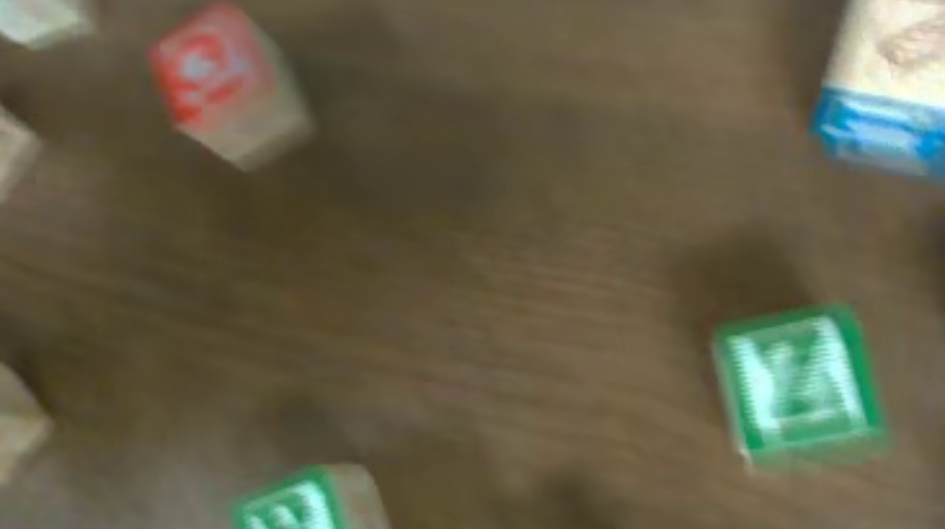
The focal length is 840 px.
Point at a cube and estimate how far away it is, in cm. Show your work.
Position in the image: (218, 63)
Edges: (189, 21), (267, 157)
Span in pixels = sqrt((267 - 189)^2 + (157 - 21)^2) = 157 px
Real span: about 4.8 cm
Depth = focal length * real span / span in pixels = 840 * 4.8 / 157 = 25.7 cm
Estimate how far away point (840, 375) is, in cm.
19.1
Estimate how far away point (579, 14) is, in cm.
26.1
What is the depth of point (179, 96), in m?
0.259
